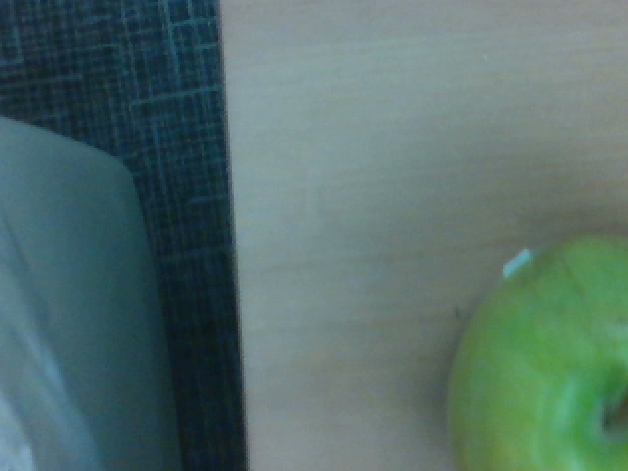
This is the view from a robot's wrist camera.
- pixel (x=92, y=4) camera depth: 74.3 cm.
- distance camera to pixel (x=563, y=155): 25.6 cm.
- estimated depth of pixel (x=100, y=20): 74.3 cm.
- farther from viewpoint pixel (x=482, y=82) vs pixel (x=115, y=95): Pixel (x=115, y=95).
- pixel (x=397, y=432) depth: 26.0 cm.
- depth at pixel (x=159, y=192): 74.4 cm.
